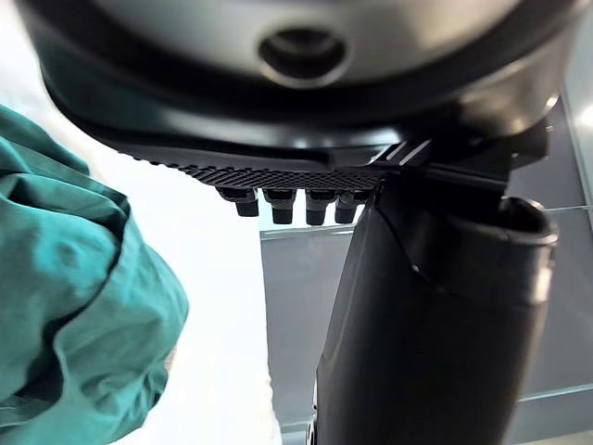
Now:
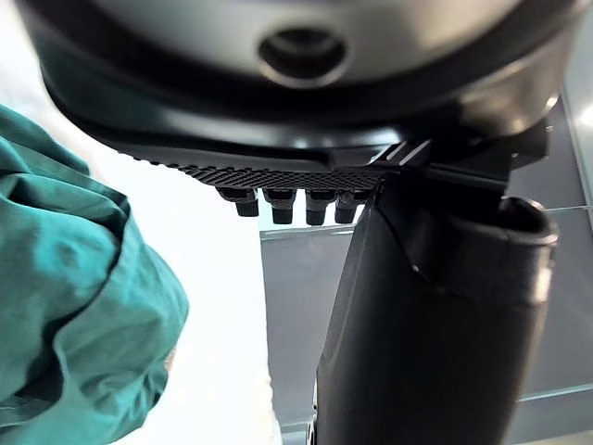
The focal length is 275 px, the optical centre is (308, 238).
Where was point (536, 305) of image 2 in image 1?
on the gripper
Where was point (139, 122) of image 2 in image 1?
on the gripper
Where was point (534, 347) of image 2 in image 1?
on the gripper
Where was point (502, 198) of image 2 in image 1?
on the gripper
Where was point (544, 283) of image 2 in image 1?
on the gripper
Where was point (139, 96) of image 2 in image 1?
on the gripper
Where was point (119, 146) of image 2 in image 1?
on the gripper
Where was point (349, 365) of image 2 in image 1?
on the gripper
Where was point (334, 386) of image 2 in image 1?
on the gripper
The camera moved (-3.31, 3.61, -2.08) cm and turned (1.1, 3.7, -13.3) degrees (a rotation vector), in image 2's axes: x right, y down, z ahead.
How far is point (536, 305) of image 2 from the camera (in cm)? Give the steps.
Same point in image 1: it moves with the camera, so can't triangulate
Depth ≈ 4.6 cm
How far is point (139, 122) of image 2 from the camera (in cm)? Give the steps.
Same point in image 1: it moves with the camera, so can't triangulate
Depth ≈ 5.3 cm
